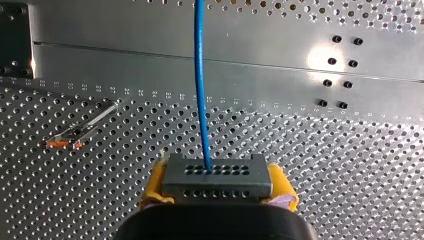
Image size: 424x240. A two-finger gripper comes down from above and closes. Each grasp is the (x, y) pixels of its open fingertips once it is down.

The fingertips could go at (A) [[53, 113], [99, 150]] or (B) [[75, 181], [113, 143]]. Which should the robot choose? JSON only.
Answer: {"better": "A", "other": "misses"}

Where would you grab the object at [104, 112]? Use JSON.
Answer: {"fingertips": [[36, 124], [112, 143]]}

